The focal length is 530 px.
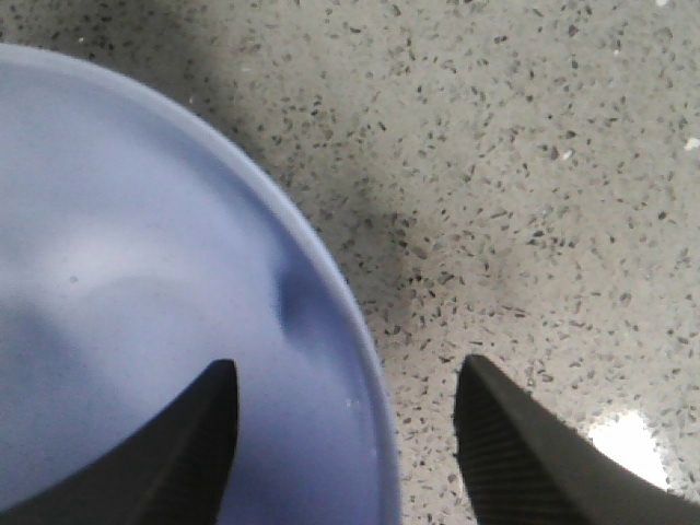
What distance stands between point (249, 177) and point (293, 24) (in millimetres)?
69

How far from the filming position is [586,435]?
0.502 feet

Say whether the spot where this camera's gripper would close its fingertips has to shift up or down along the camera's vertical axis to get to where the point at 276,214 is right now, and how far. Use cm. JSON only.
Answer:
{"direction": "up", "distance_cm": 4.0}

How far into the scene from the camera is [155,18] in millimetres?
157

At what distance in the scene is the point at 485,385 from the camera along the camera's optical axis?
0.099 meters

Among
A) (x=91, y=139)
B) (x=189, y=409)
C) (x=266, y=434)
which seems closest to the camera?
(x=189, y=409)

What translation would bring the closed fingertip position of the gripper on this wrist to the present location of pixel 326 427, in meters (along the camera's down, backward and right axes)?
(0.016, -0.028, -0.008)

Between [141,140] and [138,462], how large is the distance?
70 mm

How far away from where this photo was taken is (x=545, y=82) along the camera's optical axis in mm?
153

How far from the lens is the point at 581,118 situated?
6.02 inches

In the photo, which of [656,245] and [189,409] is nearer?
[189,409]

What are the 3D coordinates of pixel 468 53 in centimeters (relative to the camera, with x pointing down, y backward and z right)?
(-5.7, -15.5, 3.3)

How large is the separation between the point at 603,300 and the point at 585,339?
0.012 metres

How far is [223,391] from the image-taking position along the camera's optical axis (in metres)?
0.100

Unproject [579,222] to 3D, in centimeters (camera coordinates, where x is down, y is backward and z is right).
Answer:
(-0.8, -15.3, 6.4)

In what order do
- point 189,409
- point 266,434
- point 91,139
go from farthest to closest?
point 266,434 > point 91,139 > point 189,409

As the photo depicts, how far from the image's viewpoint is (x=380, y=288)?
0.158 metres

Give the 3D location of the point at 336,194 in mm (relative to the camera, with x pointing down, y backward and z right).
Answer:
(-17, -158, -5)

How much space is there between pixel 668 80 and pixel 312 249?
11.2 cm

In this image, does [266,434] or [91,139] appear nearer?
[91,139]

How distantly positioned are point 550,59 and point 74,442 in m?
0.175

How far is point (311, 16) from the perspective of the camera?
0.513 feet

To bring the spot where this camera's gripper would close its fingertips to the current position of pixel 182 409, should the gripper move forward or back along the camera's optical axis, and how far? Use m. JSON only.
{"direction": "back", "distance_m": 0.027}

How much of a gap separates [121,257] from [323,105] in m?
0.072

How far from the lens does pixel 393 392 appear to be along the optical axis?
0.158m

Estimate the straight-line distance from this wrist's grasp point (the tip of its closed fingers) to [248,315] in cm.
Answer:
4.7

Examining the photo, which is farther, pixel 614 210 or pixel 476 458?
pixel 614 210
